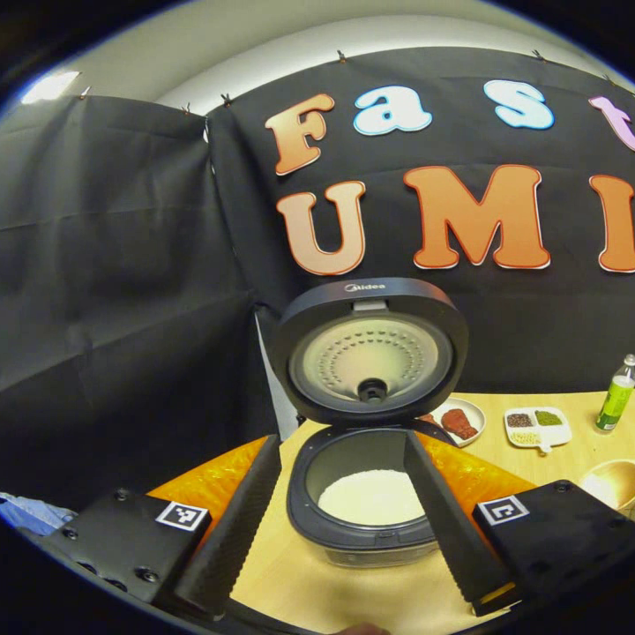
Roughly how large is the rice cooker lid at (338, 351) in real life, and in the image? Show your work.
Actual size ≈ 23.3 cm
Opposite edges: (267, 351), (466, 351)
Size in pixels = 466 - 267 = 199 px
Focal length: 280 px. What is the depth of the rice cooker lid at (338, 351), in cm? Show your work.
Distance = focal length × actual size / size in pixels = 280 × 23.3 / 199 = 32.8 cm
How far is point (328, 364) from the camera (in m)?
0.356
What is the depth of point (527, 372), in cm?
62.1
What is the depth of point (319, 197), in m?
0.826
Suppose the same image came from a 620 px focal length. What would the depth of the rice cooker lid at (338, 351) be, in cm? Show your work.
Distance = focal length × actual size / size in pixels = 620 × 23.3 / 199 = 72.6 cm
